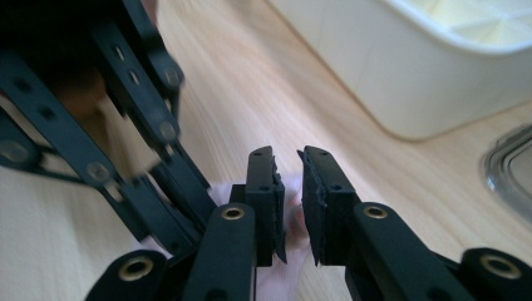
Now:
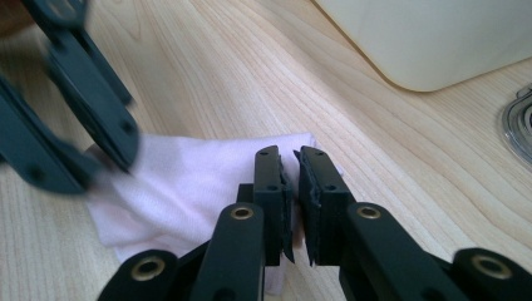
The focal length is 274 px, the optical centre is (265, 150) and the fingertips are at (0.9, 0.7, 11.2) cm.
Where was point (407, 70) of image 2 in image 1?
[400, 119]
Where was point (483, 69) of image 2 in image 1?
[469, 119]
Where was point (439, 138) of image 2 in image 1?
[429, 183]
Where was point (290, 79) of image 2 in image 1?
[296, 126]
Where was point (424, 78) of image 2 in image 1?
[415, 126]
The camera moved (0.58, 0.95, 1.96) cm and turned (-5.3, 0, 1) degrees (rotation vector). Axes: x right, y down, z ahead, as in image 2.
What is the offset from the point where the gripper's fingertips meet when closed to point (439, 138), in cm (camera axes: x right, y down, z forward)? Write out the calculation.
In image 1: (429, 183)
Lens distortion: small
Without the rotation = (429, 183) rotated by (5.3, 0, -1) degrees = (428, 155)
Disparity in y = 155 - 138 = 17 px
Pixels from centre = 155 - 150 = 5 px
Depth = (focal length · move down - pixels from centre · move ahead) / disparity = (274 · 0.95 - 5 · 1.96) / 17 = (260.3 - 9.8) / 17 = 250.5 / 17 = 14.7 cm
Right of the camera = (x - centre x) · depth / focal length = (439 - 265) · 14.7 / 274 = 9.3 cm
Down from the camera = (y - centre y) · depth / focal length = (138 - 150) · 14.7 / 274 = -0.6 cm
Offset = (right, down, depth) - fingertips = (9.3, -0.6, 14.7) - (0.9, 0.7, 11.2) = (8.4, -1.3, 3.5) cm
If I closed now, would that point be between the fingertips? no
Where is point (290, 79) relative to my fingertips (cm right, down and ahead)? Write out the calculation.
In image 1: (296, 126)
Lens distortion: small
Without the rotation = (296, 126) rotated by (5.3, 0, -1) degrees = (296, 100)
Disparity in y = 100 - 79 = 21 px
Pixels from centre = 100 - 150 = -50 px
Depth = (focal length · move down - pixels from centre · move ahead) / disparity = (274 · 0.95 - (-50) · 1.96) / 21 = (260.3 - (-98)) / 21 = 358.3 / 21 = 17.1 cm
Right of the camera = (x - centre x) · depth / focal length = (290 - 265) · 17.1 / 274 = 1.6 cm
Down from the camera = (y - centre y) · depth / focal length = (79 - 150) · 17.1 / 274 = -4.4 cm
Offset = (right, down, depth) - fingertips = (1.6, -4.4, 17.1) - (0.9, 0.7, 11.2) = (0.7, -5.1, 5.9) cm
If I closed now, would that point be between the fingertips? no
